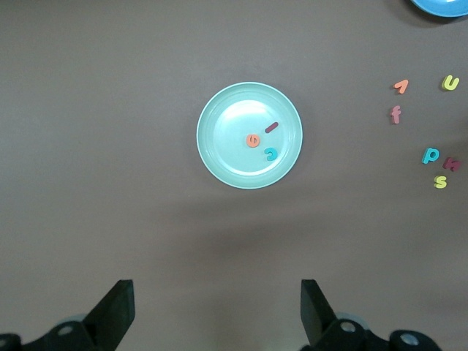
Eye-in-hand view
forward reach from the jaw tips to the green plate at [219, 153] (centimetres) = 39.6
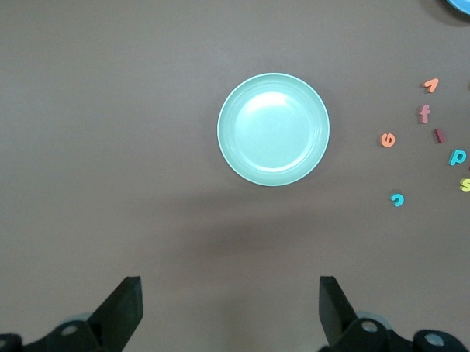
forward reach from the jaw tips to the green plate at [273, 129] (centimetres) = 39.1
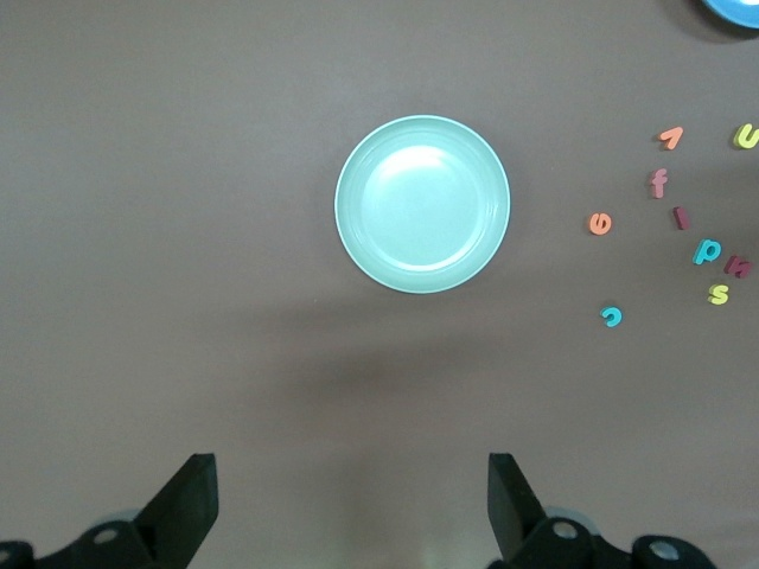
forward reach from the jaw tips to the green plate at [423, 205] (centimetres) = 38.2
